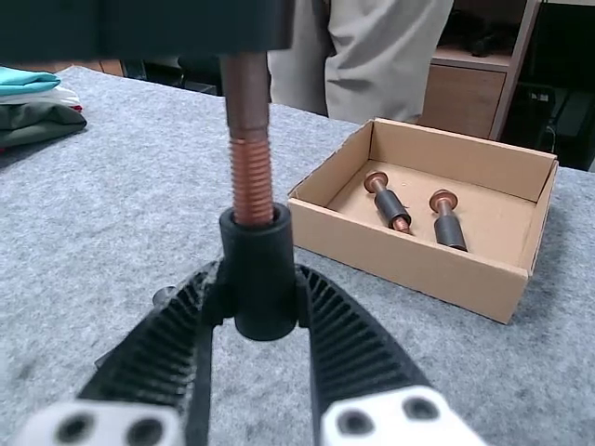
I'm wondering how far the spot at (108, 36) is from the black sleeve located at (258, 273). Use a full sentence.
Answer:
The actual distance between the black sleeve located at (258, 273) and the spot at (108, 36) is close to 6.6 cm.
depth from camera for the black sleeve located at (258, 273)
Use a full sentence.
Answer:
Relative to the camera, the black sleeve located at (258, 273) sits at a depth of 11.5 cm.
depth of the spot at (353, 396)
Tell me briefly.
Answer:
The spot at (353, 396) sits 8.5 cm from the camera.
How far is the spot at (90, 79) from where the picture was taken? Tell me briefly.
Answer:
The camera depth at the spot at (90, 79) is 62.9 cm.
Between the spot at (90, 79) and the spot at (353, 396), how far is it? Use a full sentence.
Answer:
Between the spot at (353, 396) and the spot at (90, 79), the distance is 67.2 cm.
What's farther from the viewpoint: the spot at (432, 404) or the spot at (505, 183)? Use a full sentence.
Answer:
For the spot at (432, 404) versus the spot at (505, 183), the deeper object is the spot at (505, 183).
